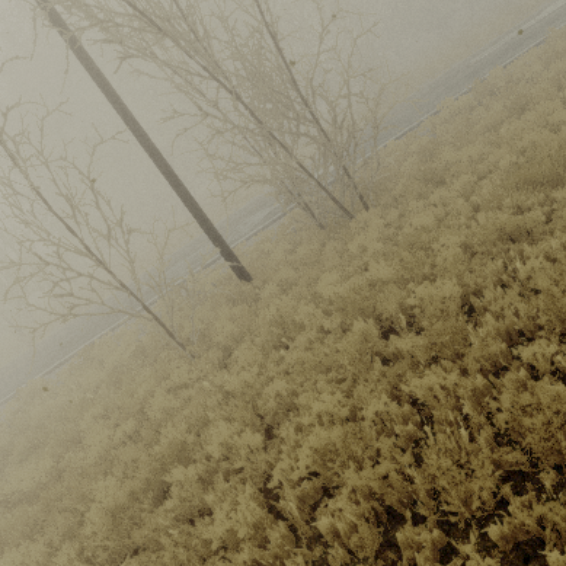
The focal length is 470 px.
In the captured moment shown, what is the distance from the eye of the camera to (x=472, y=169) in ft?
31.7

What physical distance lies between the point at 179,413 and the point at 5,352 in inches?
924

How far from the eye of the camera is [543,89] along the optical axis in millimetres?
10566

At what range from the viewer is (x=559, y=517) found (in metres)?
3.14

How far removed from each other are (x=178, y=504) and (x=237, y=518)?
4.89ft

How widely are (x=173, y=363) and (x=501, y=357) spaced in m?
6.99

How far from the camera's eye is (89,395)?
12061 mm

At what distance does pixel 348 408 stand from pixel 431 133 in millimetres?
12324

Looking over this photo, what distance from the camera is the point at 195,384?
895 cm

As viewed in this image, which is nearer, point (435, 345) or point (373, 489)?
point (373, 489)

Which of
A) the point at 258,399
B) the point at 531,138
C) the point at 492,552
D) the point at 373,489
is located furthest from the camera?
the point at 531,138

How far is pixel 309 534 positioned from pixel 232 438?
81.0 inches

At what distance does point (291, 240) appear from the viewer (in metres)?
13.4

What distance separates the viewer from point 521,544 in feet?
11.7

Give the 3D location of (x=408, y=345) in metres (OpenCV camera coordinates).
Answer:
(1.64, 0.80, 5.91)

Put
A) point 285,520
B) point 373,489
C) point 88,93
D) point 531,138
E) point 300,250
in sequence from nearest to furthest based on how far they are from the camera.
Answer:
point 373,489 → point 285,520 → point 531,138 → point 300,250 → point 88,93

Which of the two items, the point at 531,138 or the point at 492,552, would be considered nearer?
the point at 492,552

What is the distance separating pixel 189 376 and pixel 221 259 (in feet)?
27.8

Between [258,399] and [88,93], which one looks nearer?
[258,399]

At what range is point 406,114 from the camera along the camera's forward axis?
63.4ft

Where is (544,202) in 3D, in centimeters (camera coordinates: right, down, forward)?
(431, -132, 725)

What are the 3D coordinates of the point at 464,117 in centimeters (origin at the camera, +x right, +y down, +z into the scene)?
(551, -501, 1346)

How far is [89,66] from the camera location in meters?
9.92
